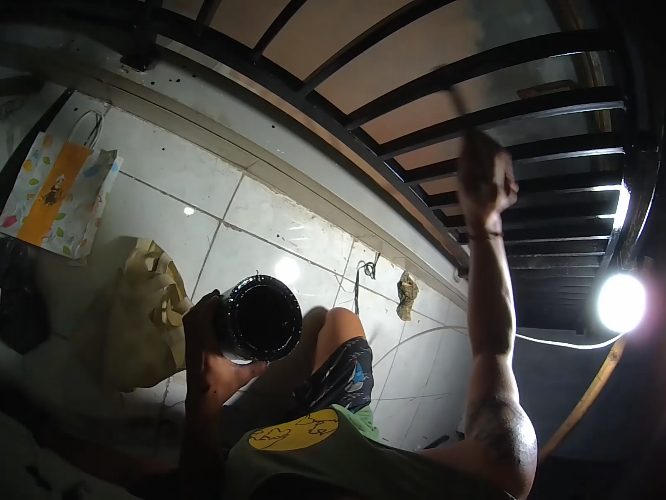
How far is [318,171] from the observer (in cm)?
56.8

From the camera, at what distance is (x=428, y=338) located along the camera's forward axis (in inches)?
43.99

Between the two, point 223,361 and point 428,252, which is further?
point 428,252

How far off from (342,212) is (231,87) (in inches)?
16.58

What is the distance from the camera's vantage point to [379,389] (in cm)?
91.7

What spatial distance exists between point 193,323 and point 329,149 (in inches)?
19.47

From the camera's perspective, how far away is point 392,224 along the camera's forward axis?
2.377ft

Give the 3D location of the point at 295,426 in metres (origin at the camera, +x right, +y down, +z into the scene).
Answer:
(-0.052, 0.280, 0.335)

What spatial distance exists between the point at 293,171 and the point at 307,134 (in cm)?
10.0

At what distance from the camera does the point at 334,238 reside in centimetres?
77.0

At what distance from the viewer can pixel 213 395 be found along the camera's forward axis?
0.787ft

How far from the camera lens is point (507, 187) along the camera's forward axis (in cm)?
22.9

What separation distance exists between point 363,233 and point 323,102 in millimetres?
445

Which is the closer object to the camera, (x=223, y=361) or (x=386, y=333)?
(x=223, y=361)

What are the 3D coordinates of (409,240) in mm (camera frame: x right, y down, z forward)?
(239, -30, 781)

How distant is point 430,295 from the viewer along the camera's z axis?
1.133m

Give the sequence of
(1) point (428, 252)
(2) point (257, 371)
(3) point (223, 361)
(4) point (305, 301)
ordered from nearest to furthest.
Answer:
(3) point (223, 361) < (2) point (257, 371) < (4) point (305, 301) < (1) point (428, 252)

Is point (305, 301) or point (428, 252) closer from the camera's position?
point (305, 301)

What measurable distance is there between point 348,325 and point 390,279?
0.357 meters

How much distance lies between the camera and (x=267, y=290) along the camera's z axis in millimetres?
287

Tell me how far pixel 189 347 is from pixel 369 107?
1.502ft

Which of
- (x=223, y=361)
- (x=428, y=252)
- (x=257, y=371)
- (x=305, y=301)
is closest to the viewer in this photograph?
(x=223, y=361)

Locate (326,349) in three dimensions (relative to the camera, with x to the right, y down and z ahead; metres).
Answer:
(-0.013, 0.243, 0.598)
